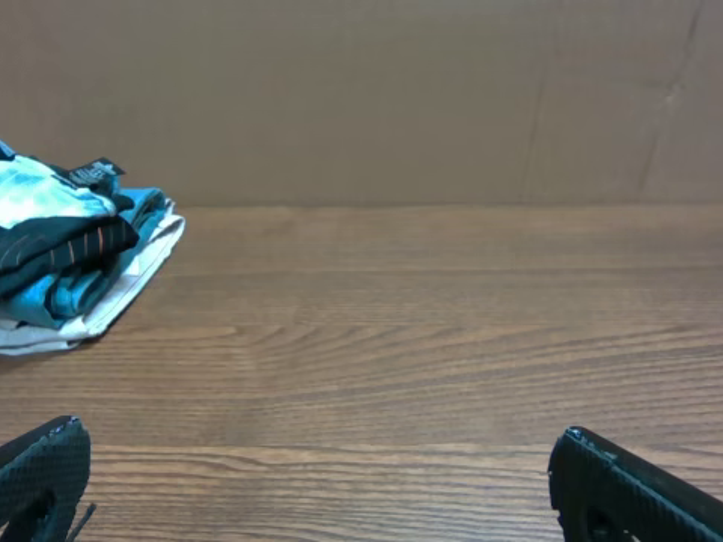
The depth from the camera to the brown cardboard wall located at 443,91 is 55.3 centimeters.
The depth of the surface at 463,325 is 40.9 centimeters.
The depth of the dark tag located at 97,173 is 42.5 centimeters.
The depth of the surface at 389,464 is 29.0 centimeters.
